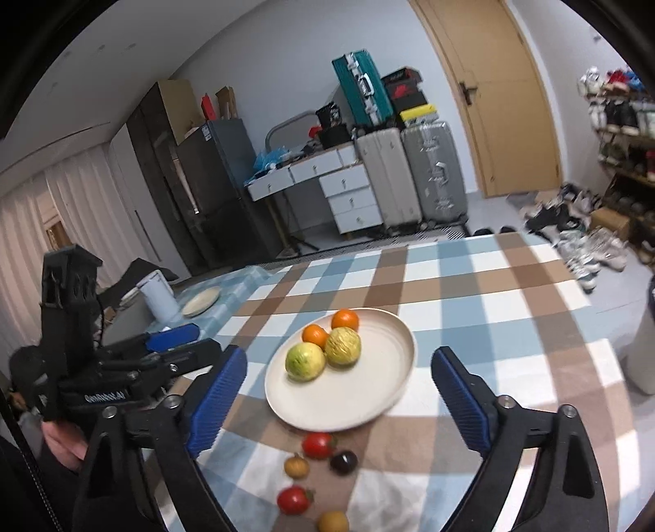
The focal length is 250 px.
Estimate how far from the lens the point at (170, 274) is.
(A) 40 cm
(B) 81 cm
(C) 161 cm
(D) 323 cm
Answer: C
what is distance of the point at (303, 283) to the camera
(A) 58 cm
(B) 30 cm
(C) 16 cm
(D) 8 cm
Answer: A
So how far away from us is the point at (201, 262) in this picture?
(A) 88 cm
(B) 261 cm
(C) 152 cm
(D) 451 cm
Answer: B
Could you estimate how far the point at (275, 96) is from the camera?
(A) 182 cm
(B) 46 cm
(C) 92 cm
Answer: A
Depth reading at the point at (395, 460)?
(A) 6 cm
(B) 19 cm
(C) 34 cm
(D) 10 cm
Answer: B
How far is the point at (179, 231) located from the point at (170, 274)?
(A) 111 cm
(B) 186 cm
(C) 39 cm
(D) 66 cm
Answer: A
